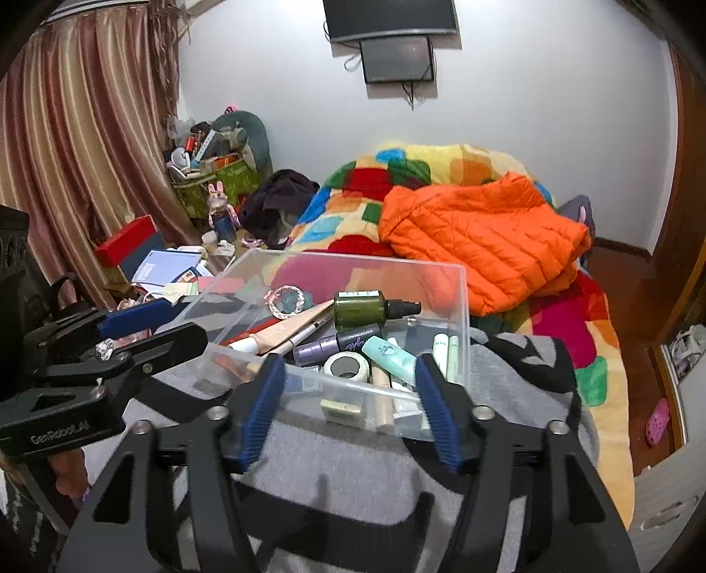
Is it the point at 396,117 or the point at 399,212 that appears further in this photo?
the point at 396,117

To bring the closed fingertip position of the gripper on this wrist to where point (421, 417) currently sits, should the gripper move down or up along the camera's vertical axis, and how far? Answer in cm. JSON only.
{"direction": "down", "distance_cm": 4.7}

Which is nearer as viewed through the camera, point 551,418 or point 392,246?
point 551,418

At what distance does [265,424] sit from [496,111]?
5.808ft

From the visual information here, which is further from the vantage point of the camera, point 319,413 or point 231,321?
point 231,321

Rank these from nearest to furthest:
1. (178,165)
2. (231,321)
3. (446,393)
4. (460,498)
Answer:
1. (446,393)
2. (460,498)
3. (231,321)
4. (178,165)

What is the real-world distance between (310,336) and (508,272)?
0.343 metres

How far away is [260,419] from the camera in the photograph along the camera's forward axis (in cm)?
7.7

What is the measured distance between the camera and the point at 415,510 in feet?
0.476

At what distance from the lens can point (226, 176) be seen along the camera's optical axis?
4.919ft

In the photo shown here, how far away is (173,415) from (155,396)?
41 mm

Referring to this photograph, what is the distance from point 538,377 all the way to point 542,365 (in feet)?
0.045

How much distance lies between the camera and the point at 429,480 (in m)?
0.164

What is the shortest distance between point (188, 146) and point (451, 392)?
221.2 centimetres

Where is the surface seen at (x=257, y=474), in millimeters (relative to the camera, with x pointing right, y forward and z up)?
(-72, 176, -146)

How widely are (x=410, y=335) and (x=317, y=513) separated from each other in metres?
0.203

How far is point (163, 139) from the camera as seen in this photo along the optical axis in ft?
4.838

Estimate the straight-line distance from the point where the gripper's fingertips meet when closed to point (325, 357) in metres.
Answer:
0.134

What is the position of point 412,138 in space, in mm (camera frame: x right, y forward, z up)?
(399, 1443, 943)

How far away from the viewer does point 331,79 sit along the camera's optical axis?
130.0 cm

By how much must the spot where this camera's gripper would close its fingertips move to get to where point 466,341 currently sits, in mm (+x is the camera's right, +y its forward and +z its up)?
(85, 52, 1)

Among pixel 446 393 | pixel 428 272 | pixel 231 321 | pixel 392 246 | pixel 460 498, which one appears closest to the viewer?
pixel 446 393

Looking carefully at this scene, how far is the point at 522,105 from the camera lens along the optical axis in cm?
104.8

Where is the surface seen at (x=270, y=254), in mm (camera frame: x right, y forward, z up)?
(-95, 327, 48)

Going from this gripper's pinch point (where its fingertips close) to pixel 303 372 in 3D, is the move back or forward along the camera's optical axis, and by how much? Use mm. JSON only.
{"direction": "forward", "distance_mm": 45}

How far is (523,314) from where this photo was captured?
0.445 meters

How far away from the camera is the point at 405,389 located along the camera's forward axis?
225mm
